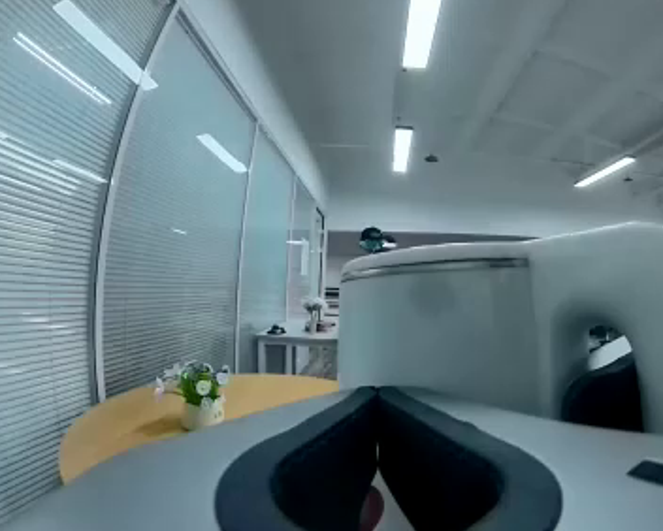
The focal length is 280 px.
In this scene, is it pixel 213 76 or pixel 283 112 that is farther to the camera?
pixel 283 112

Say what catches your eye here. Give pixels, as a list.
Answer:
- kettle [520, 326]

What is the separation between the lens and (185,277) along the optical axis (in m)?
1.341

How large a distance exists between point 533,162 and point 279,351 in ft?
16.554

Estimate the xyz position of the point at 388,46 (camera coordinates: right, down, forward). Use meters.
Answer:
(0.500, -2.126, 2.278)

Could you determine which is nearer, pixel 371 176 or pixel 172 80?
pixel 172 80

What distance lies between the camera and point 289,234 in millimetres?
2893

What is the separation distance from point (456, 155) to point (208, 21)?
13.995 ft

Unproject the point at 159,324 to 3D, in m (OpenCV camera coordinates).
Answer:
(-0.754, 0.260, 1.167)

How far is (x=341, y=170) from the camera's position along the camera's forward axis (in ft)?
15.727

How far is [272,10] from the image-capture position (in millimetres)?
1958

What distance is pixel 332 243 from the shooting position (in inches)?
189.59

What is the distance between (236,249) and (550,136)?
4609mm

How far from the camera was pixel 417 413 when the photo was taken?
3.37 inches

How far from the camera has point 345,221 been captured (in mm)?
4782

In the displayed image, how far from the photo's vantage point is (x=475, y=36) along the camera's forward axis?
2055 millimetres

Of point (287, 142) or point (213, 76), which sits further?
point (287, 142)

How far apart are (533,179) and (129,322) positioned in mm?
5602
